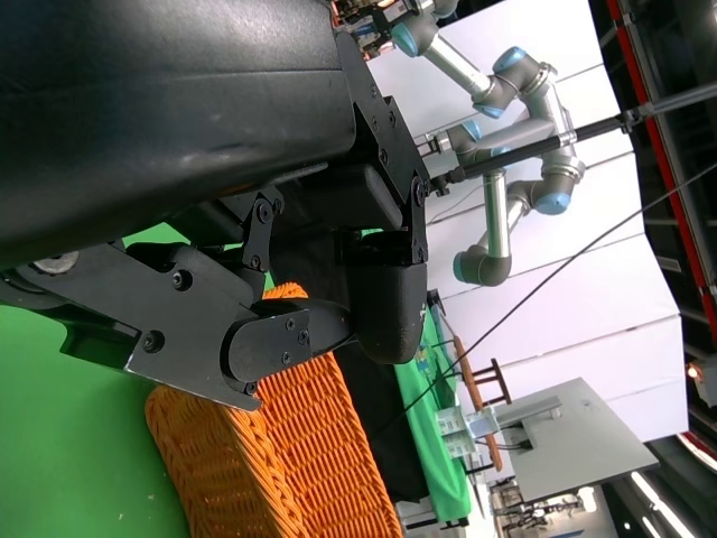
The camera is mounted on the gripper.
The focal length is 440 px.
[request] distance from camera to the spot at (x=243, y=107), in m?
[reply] about 0.064 m
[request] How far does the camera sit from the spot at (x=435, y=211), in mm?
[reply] about 1928 mm
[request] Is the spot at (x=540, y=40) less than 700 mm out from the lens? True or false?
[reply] false
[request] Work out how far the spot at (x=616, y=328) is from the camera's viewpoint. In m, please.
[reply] about 1.947 m
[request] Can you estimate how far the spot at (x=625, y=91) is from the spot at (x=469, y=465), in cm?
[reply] about 451.1 cm
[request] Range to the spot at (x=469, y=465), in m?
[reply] about 1.008 m
